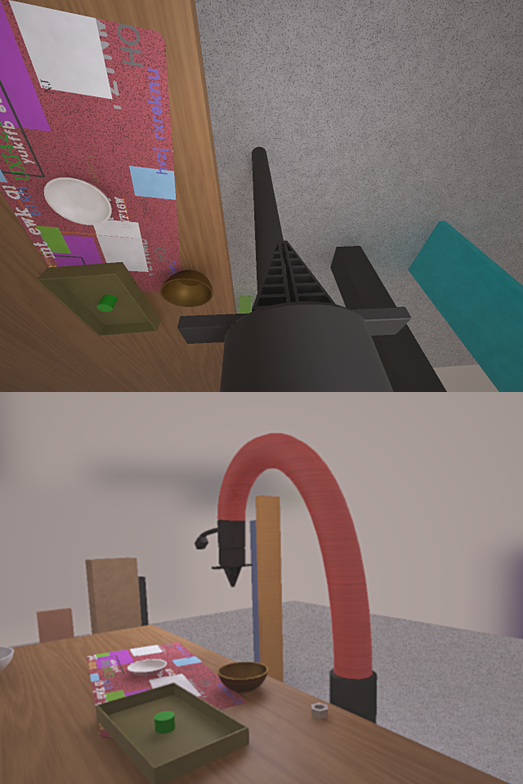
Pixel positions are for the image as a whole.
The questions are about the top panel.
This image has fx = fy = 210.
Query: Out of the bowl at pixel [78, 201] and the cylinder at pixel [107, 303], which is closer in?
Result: bowl
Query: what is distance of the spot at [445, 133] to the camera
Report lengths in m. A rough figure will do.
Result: 1.23
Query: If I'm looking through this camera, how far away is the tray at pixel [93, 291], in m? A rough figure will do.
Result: 0.43
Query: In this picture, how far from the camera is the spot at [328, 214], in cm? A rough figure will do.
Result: 154
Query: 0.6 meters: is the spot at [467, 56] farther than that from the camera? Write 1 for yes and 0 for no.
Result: 1
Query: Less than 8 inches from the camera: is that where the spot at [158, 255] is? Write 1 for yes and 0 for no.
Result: 0
